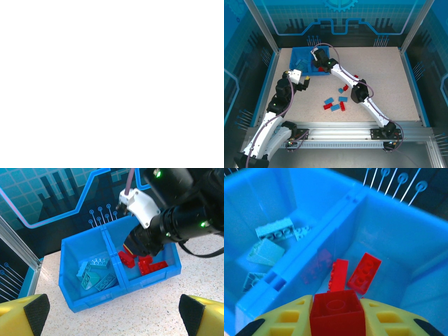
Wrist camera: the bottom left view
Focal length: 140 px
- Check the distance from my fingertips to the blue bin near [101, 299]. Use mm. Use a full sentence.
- The distance separating the blue bin near [101, 299] from the fingertips is 278 mm.
